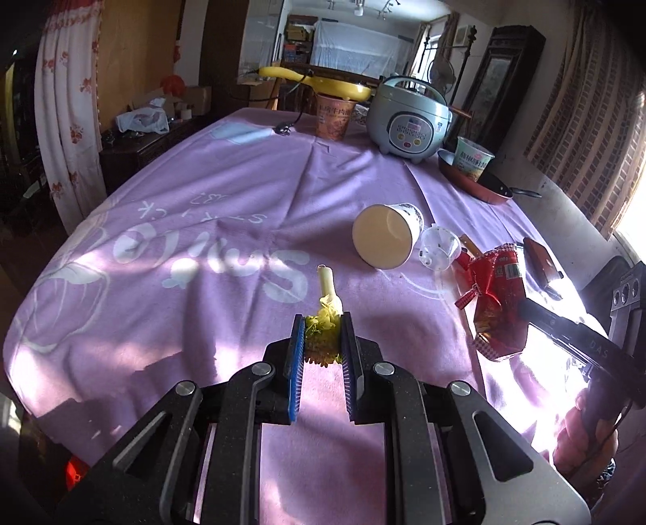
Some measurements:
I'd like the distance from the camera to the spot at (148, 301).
Roughly 18.7 centimetres.
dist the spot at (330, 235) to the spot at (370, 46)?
Roughly 513.6 centimetres.
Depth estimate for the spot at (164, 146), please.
Roughly 138.2 centimetres.
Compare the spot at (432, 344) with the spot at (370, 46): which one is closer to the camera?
The spot at (432, 344).
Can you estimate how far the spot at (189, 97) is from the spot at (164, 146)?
Roughly 62.3 centimetres.
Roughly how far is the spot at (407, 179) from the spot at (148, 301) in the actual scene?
Roughly 50.1 centimetres.
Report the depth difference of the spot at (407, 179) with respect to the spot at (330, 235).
Roughly 18.7 centimetres.
